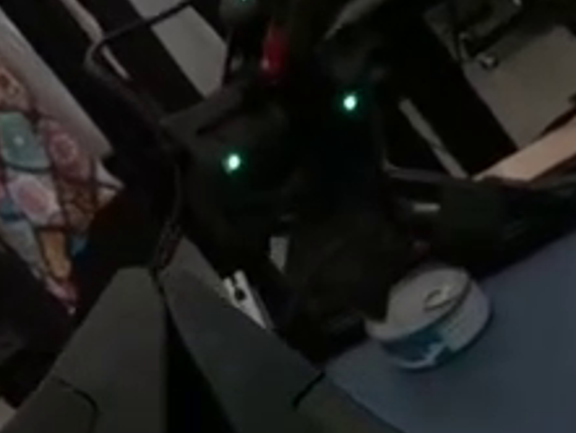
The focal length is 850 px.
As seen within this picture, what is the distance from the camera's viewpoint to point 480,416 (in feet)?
1.901

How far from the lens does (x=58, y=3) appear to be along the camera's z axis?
2.020 ft

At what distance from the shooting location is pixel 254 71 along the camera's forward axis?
520mm

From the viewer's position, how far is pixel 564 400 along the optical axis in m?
0.549

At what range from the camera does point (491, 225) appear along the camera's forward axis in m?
0.684

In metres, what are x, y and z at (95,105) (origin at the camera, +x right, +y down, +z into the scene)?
(-0.147, -0.085, 0.632)

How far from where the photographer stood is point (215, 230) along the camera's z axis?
2.061 ft

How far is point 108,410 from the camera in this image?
0.067 metres

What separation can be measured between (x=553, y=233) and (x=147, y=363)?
2.154 feet

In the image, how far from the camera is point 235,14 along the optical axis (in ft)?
1.697

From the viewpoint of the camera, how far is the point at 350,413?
71mm

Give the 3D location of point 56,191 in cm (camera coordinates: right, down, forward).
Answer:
(-94.2, -9.7, 335.2)

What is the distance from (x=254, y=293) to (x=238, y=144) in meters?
0.240

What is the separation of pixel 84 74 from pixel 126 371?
1.898 feet

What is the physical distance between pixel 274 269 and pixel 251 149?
0.777 feet

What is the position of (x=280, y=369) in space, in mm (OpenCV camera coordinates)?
(-1, 13, 78)

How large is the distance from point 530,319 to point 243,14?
0.958ft
